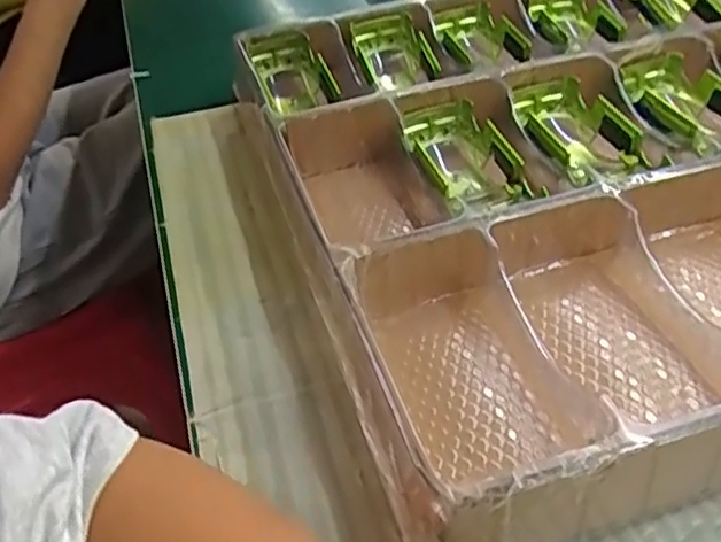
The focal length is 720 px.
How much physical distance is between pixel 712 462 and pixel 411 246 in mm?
170

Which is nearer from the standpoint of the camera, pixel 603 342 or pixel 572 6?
pixel 603 342

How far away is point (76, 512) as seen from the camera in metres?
0.248

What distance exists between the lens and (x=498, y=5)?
603 mm

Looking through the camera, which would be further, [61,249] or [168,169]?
[61,249]

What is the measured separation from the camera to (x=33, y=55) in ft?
2.262

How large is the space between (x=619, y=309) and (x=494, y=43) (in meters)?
0.297

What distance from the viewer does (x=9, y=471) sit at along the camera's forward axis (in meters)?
0.230

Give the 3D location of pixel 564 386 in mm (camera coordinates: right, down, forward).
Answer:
(100, 56, 353)

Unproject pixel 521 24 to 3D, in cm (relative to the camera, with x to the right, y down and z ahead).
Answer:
(13.1, -20.0, 58.7)

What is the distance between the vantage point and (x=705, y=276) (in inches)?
15.73

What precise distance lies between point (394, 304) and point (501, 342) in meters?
0.062

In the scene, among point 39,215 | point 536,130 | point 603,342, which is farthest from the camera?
point 39,215

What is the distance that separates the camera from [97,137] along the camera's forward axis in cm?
77.1

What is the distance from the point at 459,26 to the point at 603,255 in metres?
0.290

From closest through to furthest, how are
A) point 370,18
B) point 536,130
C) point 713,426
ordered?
point 713,426 → point 536,130 → point 370,18

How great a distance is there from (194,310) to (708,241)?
304mm

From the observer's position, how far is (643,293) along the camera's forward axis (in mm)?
394

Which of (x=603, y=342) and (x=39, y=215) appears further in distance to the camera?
(x=39, y=215)

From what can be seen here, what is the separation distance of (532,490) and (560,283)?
0.524ft

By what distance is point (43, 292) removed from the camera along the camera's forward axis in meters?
0.779

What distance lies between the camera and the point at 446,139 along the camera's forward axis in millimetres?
507

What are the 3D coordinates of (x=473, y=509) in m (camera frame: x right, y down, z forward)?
(0.041, 0.087, 0.265)
